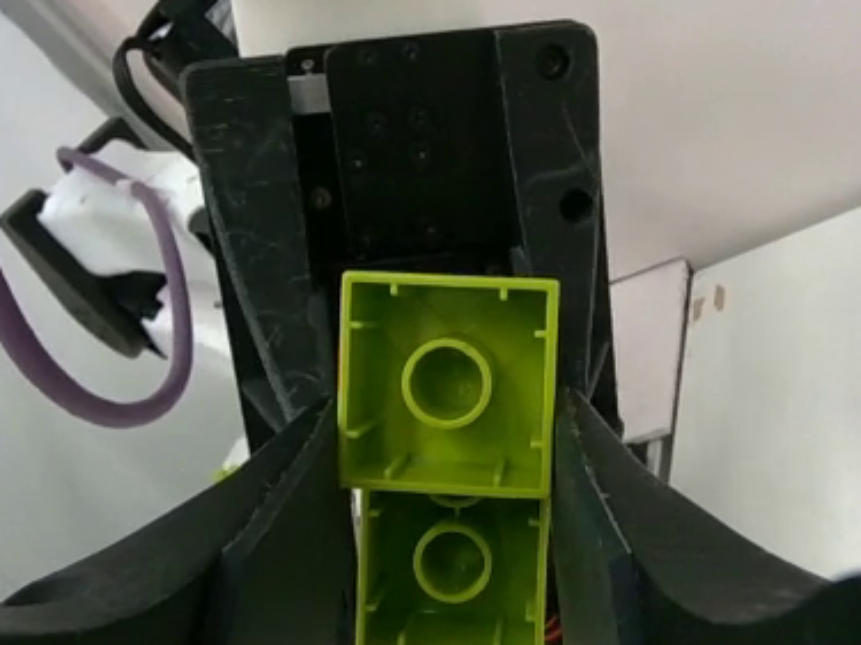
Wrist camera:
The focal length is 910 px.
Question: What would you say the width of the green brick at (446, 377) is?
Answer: 3.1 cm

